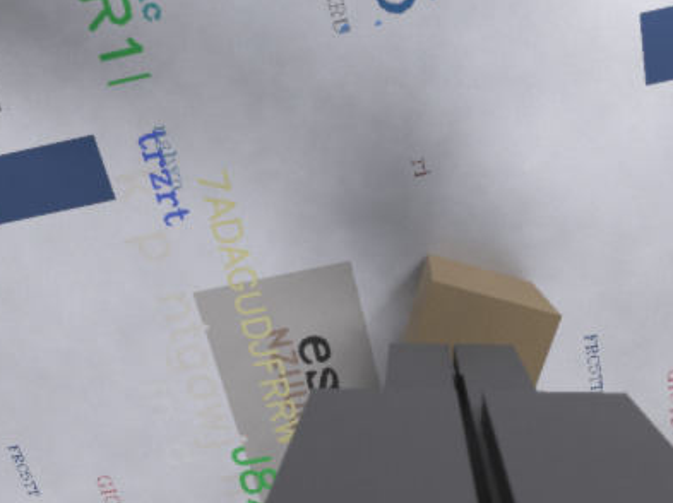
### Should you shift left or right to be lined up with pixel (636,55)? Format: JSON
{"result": "right"}

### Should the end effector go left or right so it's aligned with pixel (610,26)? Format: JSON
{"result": "right"}

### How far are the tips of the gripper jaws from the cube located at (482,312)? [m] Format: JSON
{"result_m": 0.019}

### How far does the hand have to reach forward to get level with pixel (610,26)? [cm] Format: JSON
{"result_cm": 4.7}

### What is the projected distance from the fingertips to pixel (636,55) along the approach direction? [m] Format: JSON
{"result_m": 0.047}

